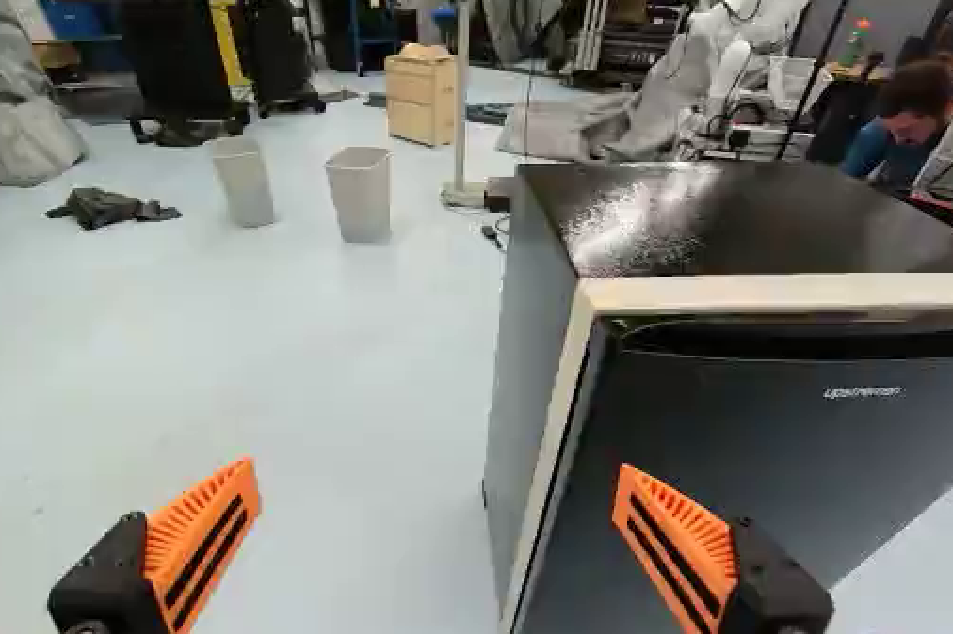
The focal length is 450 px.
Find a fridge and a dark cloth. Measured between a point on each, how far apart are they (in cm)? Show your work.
Fridge: pixel (761, 488), depth: about 46.1 cm
Dark cloth: pixel (108, 207), depth: about 234.1 cm
Difference in the image plane: about 229.7 cm
Depth difference = 234.1 - 46.1 = 188.0 cm
Distance = sqrt(difference in the image plane^2 + depth difference^2) = sqrt(229.7^2 + 188.0^2) = 296.8 cm
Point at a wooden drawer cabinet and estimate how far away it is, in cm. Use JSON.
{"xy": [420, 93], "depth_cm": 318.3}
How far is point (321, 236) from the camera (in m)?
2.257
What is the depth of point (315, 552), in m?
0.982
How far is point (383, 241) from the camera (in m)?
2.205
